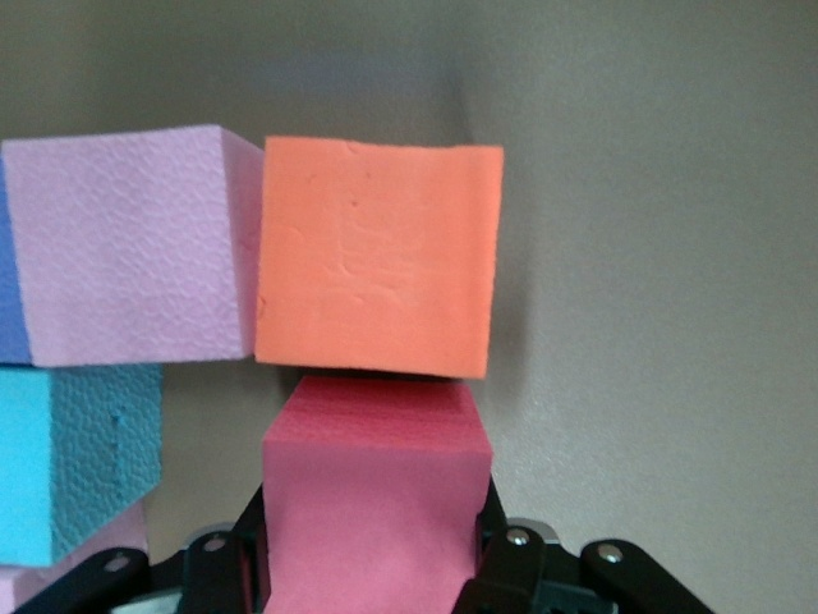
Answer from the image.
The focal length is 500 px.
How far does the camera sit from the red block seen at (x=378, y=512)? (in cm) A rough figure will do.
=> I'd estimate 12 cm.
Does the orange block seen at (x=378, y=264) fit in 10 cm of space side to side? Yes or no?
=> Yes
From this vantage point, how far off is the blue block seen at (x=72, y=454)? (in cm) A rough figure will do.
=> It's about 15 cm away.
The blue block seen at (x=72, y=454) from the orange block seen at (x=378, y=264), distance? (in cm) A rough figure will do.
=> My estimate is 11 cm.
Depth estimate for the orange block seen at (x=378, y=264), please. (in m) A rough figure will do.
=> 0.13 m.
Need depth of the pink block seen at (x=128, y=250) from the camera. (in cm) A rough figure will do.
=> 13 cm from the camera.
